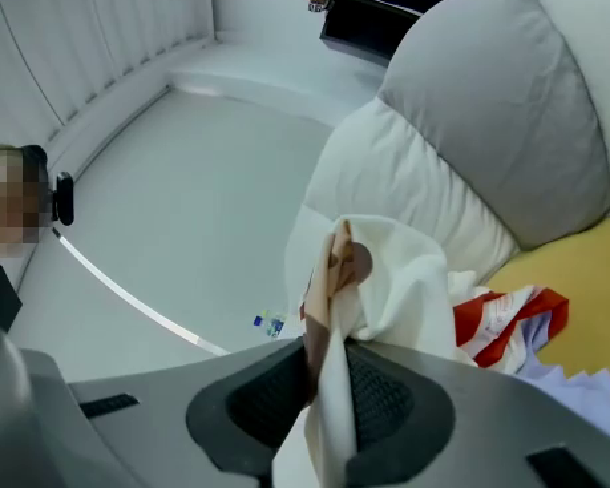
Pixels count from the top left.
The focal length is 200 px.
real distance the spot at pixel column 214, row 156 to the spot at pixel column 210, row 124 ... 1.5ft
the spot at pixel column 246, row 322 camera depth ... 3.5ft
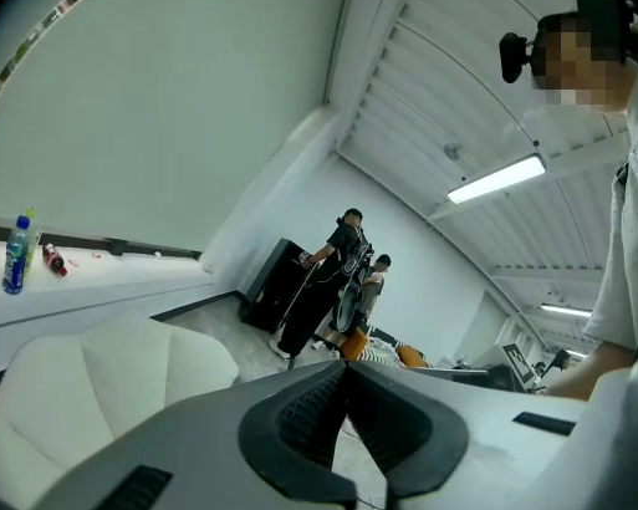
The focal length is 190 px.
real distance the spot at pixel column 325, row 115 to the spot at pixel column 291, row 207 ... 4.9ft
the spot at pixel column 325, row 115 camera depth ... 7.1ft
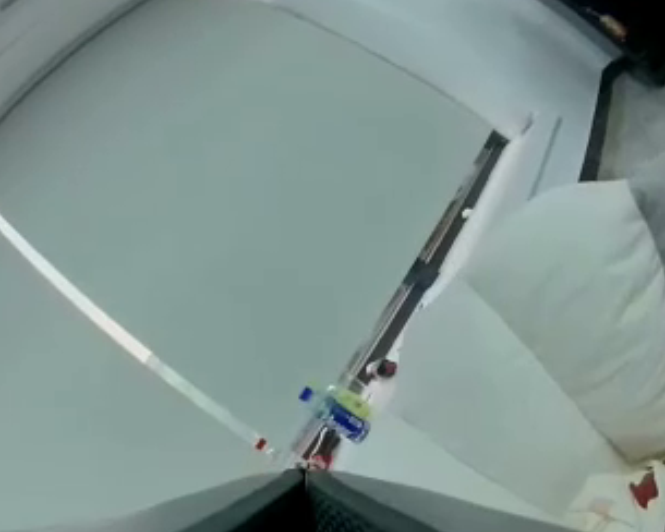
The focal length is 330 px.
real distance the spot at pixel column 201, row 312 to the spot at pixel column 262, row 134 ... 2.9ft
the spot at pixel column 201, row 312 camera depth ... 3.9ft
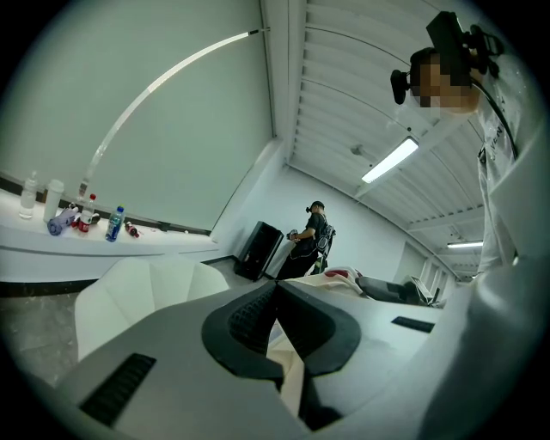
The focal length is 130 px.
real distance the spot at pixel column 185, row 127 to the spot at pixel column 223, row 148 ... 2.1ft
the spot at pixel column 391, row 155 camera depth ... 4.8ft
